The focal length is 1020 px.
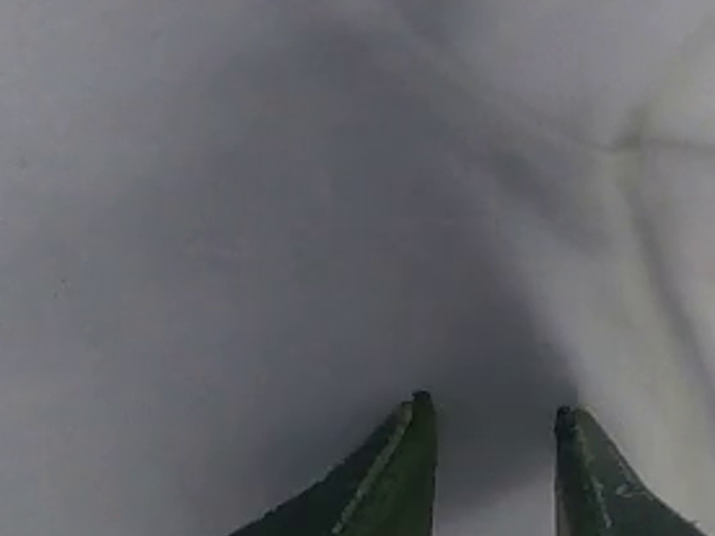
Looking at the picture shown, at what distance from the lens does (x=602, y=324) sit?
15.7 centimetres

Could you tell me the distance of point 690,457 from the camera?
169 millimetres

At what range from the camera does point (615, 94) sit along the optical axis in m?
0.147

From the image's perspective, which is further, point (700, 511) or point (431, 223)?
point (700, 511)

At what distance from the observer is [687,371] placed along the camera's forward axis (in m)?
0.164

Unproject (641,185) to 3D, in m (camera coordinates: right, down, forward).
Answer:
(0.043, -0.013, 0.152)

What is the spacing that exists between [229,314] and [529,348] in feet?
0.149

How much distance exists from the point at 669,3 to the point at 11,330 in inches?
4.00

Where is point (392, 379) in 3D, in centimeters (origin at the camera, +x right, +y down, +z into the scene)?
(0.5, 1.7, 15.1)

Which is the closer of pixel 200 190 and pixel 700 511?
pixel 200 190

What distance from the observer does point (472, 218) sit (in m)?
0.148

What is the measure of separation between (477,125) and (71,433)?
7.0cm

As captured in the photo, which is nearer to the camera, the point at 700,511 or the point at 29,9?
the point at 29,9

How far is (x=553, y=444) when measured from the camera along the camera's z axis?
16.1 cm

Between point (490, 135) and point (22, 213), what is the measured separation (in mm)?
62

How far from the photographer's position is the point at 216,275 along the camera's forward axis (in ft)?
0.467

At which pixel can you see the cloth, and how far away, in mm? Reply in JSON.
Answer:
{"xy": [485, 16], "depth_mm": 141}

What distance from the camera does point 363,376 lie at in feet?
0.493
